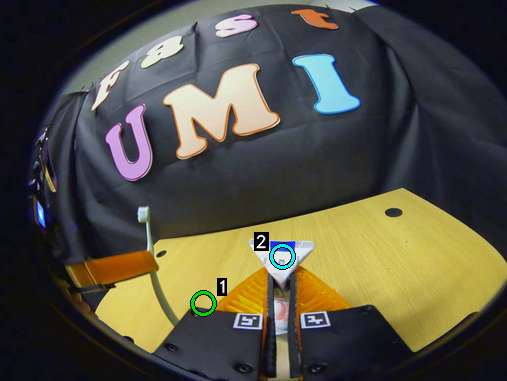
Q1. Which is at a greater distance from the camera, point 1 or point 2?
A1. point 1

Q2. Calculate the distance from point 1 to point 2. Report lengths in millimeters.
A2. 306

